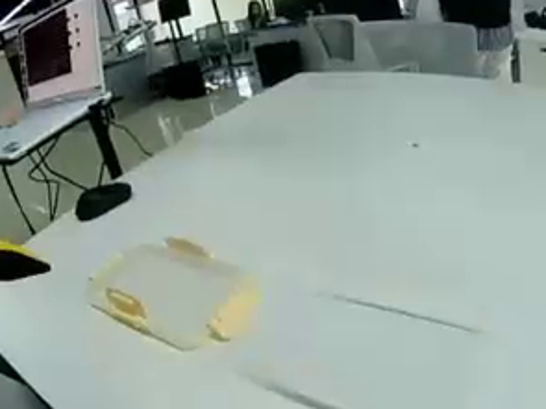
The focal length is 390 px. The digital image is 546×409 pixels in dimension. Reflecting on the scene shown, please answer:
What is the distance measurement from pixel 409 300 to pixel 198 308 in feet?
0.64

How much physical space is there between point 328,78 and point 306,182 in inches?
27.97

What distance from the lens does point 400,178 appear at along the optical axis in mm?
521

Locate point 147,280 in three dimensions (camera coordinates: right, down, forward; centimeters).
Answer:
(-13.7, 8.3, 40.5)

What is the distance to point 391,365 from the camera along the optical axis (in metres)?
0.27

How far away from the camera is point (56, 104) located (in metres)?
0.80

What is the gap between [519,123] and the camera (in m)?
0.66

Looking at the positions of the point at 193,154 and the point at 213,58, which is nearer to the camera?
the point at 193,154

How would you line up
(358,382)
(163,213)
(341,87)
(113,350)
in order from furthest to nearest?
1. (341,87)
2. (163,213)
3. (113,350)
4. (358,382)

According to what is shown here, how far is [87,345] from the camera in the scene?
328 mm

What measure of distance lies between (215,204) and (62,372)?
0.31 meters

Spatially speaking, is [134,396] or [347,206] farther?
[347,206]

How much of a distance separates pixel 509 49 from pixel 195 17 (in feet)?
14.50

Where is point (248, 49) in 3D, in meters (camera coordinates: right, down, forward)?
(-0.253, -2.070, 4.906)

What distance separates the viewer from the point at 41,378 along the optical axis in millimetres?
291

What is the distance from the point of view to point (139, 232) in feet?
1.66

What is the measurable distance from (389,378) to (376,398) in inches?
0.79

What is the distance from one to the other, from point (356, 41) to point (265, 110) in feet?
2.12

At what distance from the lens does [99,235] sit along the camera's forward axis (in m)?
0.52

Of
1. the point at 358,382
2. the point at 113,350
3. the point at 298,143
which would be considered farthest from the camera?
the point at 298,143

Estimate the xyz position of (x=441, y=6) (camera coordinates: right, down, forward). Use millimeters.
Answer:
(1142, -1285, 2142)

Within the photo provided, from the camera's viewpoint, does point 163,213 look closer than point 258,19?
Yes

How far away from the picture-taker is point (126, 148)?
3.61 metres
